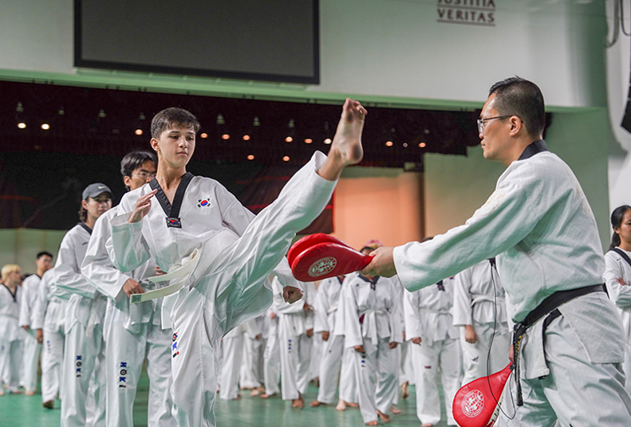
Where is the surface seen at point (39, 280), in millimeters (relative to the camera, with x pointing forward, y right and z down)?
(9469, -4106, 991)

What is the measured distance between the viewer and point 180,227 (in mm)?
3016

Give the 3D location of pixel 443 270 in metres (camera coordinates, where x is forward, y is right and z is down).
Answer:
(2.02, 0.41, 0.18)

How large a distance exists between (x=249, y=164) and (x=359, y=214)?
4564mm

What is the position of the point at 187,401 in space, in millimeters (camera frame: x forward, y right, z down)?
(2695, -540, 799)

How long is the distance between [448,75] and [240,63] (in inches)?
101

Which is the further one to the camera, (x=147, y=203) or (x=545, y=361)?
(x=147, y=203)

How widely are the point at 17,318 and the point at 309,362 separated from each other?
4.47 meters

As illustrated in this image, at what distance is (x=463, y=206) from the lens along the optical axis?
1189 centimetres

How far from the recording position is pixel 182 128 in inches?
125

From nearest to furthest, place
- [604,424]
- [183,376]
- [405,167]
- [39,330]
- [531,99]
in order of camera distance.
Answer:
1. [604,424]
2. [531,99]
3. [183,376]
4. [39,330]
5. [405,167]

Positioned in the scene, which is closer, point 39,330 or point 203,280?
point 203,280

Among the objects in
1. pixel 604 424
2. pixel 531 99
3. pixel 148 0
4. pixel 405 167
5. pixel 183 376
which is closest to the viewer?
pixel 604 424

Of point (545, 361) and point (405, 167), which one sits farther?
point (405, 167)

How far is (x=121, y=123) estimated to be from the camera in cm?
823

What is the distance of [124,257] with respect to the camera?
3064mm

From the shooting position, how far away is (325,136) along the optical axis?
8.98m

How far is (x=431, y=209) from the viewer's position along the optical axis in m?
13.1

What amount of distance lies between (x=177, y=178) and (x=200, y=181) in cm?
12

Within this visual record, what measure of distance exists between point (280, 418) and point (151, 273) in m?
3.13

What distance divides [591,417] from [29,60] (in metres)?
6.12

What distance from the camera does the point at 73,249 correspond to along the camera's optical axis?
4.76 m

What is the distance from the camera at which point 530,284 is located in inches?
79.8
